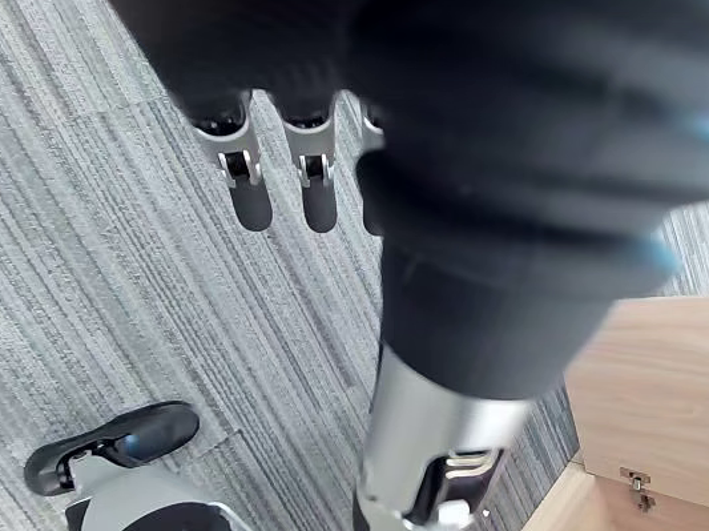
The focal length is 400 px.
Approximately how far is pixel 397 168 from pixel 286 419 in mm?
641

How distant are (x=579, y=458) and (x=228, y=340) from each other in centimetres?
91.7

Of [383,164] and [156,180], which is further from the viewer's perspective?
[156,180]

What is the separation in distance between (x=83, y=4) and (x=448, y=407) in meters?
0.729

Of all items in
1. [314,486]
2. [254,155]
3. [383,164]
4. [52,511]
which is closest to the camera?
[383,164]

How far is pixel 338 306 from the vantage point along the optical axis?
0.705m

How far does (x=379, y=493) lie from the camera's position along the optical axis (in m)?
0.066

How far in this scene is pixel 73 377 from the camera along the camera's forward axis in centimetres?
49.8

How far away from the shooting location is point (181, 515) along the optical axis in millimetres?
262

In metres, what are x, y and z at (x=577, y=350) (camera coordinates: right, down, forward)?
(0.034, 0.013, 0.059)

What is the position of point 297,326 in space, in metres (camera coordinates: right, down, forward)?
(-0.094, 0.101, 0.659)

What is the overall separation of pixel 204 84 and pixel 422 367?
52 mm

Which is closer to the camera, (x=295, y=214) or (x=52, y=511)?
(x=52, y=511)

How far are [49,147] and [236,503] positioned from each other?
0.537m

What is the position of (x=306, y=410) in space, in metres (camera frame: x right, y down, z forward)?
(-0.078, 0.238, 0.647)

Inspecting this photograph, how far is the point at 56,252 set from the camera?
0.510 m

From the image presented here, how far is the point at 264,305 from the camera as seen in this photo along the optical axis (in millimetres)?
634

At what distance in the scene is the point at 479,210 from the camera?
4.6 centimetres

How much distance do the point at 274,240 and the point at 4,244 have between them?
0.331m

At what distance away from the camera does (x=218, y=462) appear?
56.6 centimetres

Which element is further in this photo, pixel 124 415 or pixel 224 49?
pixel 124 415

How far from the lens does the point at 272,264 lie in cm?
65.1

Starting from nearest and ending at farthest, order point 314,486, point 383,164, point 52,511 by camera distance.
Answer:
point 383,164
point 52,511
point 314,486
